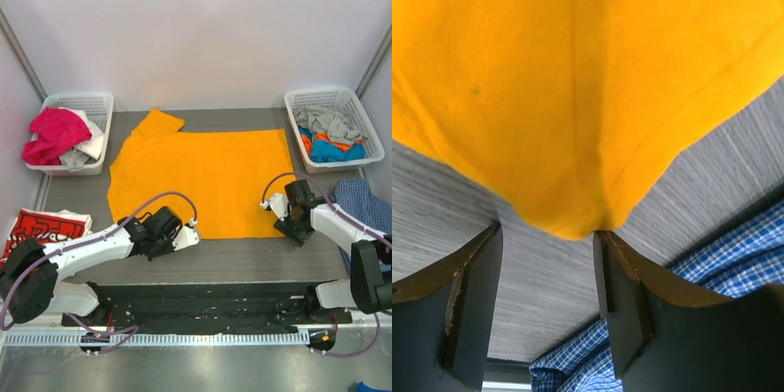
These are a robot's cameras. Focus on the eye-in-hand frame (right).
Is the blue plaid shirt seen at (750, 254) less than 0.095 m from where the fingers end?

Nope

